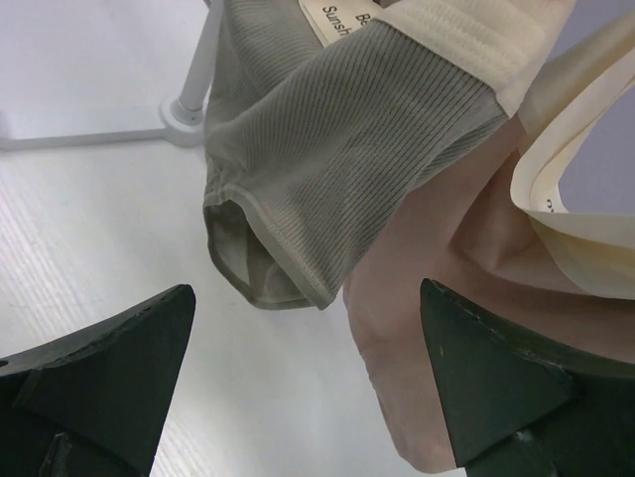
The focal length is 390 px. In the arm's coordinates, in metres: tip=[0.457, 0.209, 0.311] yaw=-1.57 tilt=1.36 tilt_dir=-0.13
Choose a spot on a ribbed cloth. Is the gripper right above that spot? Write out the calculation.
Ribbed cloth: at (322, 136)
Going straight down, the gripper lands at: (302, 293)
Offset right in the image ≈ -0.012 m, ignoring height (the point only appears right of the landing spot because of the viewpoint)
Offset up in the image ≈ 0.046 m
Image right, in the arm's axes = (cos(yaw), sin(yaw)) = (cos(-1.57), sin(-1.57)) = (0.001, -1.000)
Image up, in the arm's axes = (-sin(yaw), cos(yaw)) = (1.000, 0.001)
Move = offset right × image right + offset up × image up = -0.012 × (0.001, -1.000) + 0.046 × (1.000, 0.001) = (0.046, 0.012) m
New position = tip + move = (0.457, 0.209) + (0.046, 0.012) = (0.503, 0.221) m
Distance to move = √(0.046² + 0.012²) = 0.048 m
Lined up (within 0.02 m)? 0.048 ≥ 0.02, so no
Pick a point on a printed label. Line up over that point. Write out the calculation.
Printed label: at (333, 19)
Going straight down, the gripper lands at: (302, 293)
Offset right in the image ≈ -0.011 m, ignoring height (the point only appears right of the landing spot because of the viewpoint)
Offset up in the image ≈ 0.102 m
Image right, in the arm's axes = (cos(yaw), sin(yaw)) = (cos(-1.57), sin(-1.57)) = (0.001, -1.000)
Image up, in the arm's axes = (-sin(yaw), cos(yaw)) = (1.000, 0.001)
Move = offset right × image right + offset up × image up = -0.011 × (0.001, -1.000) + 0.102 × (1.000, 0.001) = (0.102, 0.011) m
New position = tip + move = (0.457, 0.209) + (0.102, 0.011) = (0.559, 0.220) m
Distance to move = √(0.102² + 0.011²) = 0.103 m
Lined up before the move (within 0.02 m)? 0.103 ≥ 0.02, so no
